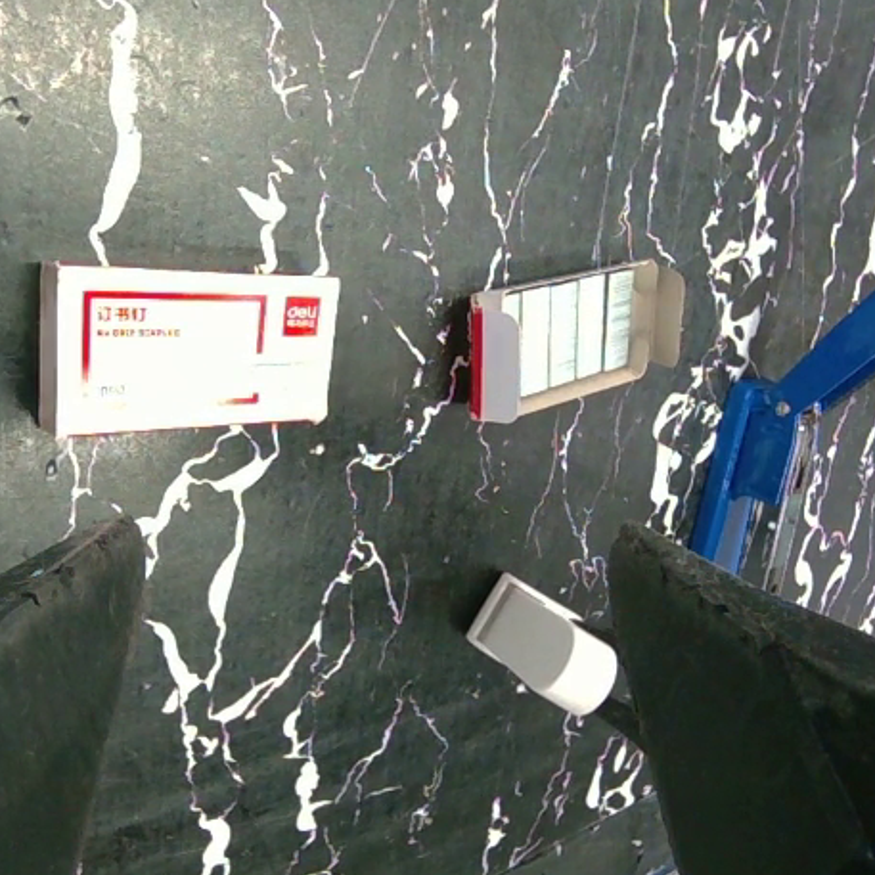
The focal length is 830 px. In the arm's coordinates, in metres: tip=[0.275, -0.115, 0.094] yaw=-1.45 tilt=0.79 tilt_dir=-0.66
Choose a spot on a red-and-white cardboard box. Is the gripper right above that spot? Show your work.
Red-and-white cardboard box: at (179, 351)
Spot straight below the gripper: (216, 432)
Offset right in the picture ≈ -0.007 m
Offset up in the picture ≈ 0.022 m
Picture right, in the arm's axes = (cos(yaw), sin(yaw)) = (cos(-1.45), sin(-1.45)) = (0.121, -0.993)
Picture up, in the arm's axes = (-sin(yaw), cos(yaw)) = (0.993, 0.121)
Move = offset right × picture right + offset up × picture up = -0.007 × (0.121, -0.993) + 0.022 × (0.993, 0.121) = (0.021, 0.010) m
New position = tip + move = (0.275, -0.115) + (0.021, 0.010) = (0.296, -0.105) m
Length of the move = √(0.021² + 0.010²) = 0.023 m
Lined up (within 0.02 m)? 0.023 ≥ 0.02, so no
